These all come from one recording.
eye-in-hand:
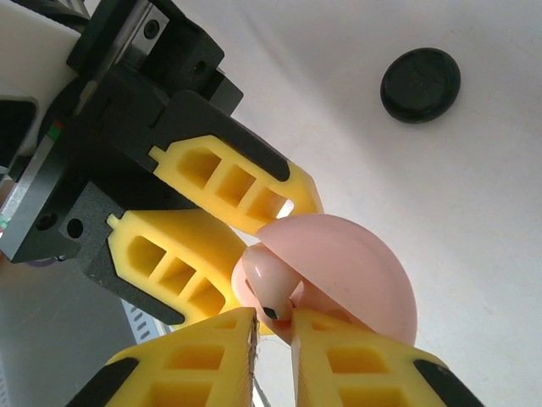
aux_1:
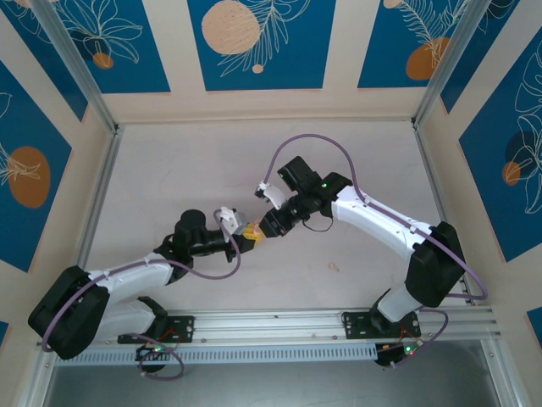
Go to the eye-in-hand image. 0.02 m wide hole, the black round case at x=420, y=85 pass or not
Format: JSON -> {"value": false}
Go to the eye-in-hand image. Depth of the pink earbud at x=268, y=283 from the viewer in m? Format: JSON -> {"value_m": 0.081}
